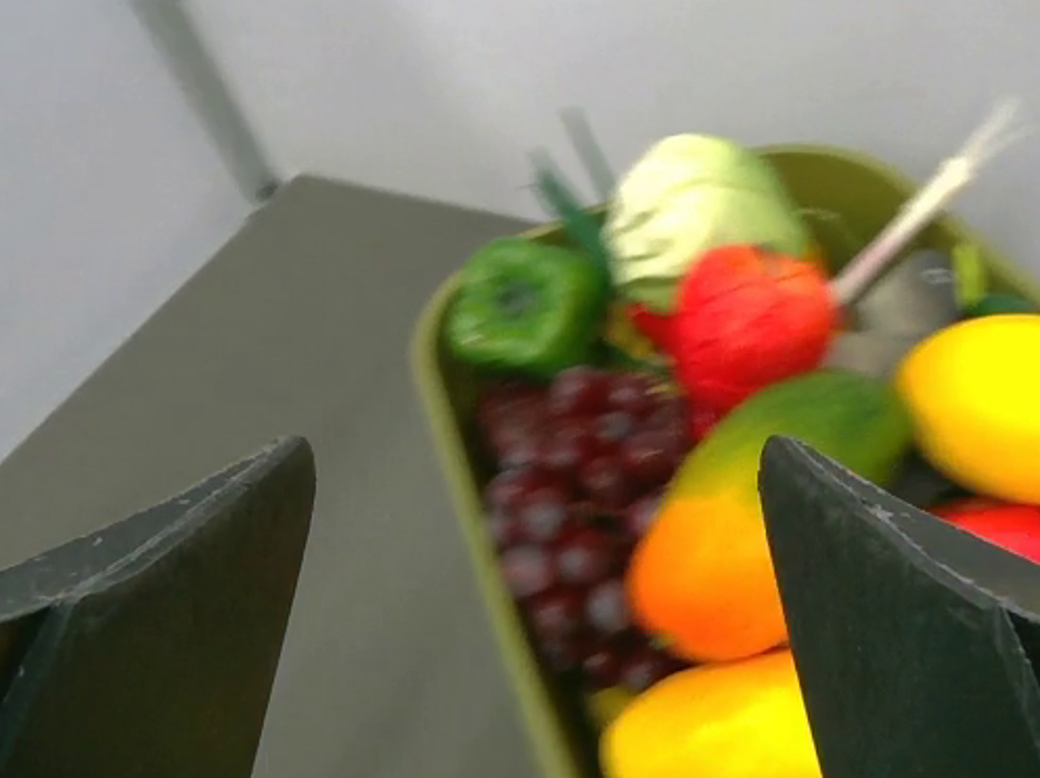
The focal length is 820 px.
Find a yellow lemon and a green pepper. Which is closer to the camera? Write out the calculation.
Yellow lemon: pixel (1032, 408), depth ≈ 26.6 cm
Green pepper: pixel (526, 314), depth ≈ 40.6 cm
Comparison: 26.6 < 40.6
Closer: yellow lemon
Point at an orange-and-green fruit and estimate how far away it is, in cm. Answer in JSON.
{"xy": [704, 592], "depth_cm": 26.1}
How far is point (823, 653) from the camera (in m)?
0.116
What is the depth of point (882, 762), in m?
0.097
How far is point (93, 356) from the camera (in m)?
0.783
